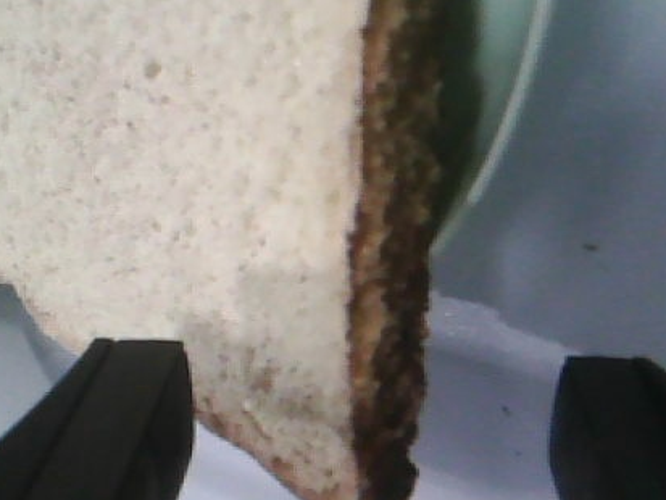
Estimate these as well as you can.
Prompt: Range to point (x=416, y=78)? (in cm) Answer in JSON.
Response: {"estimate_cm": 10.1}

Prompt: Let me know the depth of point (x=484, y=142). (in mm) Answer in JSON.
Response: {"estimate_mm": 120}

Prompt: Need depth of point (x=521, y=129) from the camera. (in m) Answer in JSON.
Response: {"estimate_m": 0.119}

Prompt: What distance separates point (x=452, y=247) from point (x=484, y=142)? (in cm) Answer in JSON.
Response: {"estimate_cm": 2.5}

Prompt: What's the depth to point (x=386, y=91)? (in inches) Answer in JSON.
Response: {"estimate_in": 3.9}

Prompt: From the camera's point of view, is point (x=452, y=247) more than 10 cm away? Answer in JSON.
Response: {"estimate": true}

